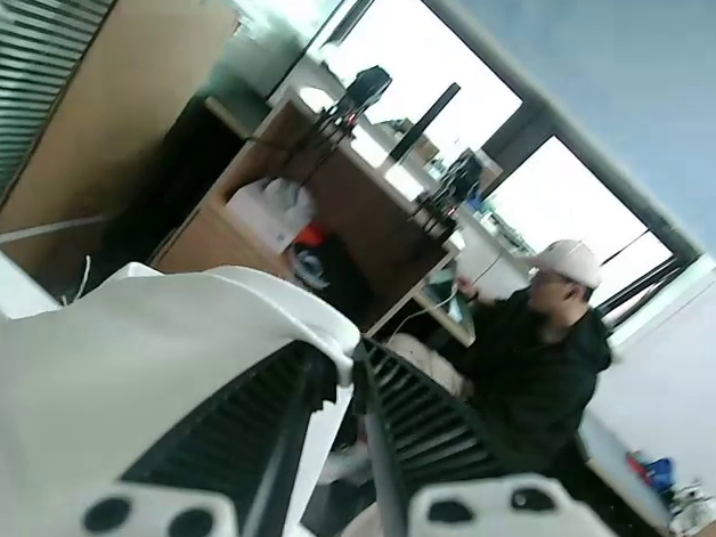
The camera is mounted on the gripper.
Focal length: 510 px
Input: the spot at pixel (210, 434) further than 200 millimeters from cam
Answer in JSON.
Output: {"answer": false}
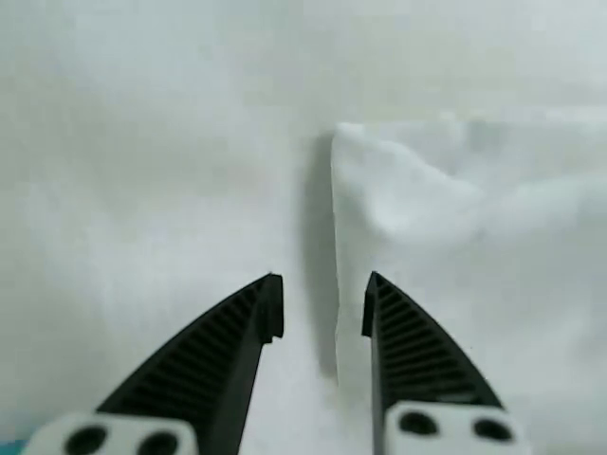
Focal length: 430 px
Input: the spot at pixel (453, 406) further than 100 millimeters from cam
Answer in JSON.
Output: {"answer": false}
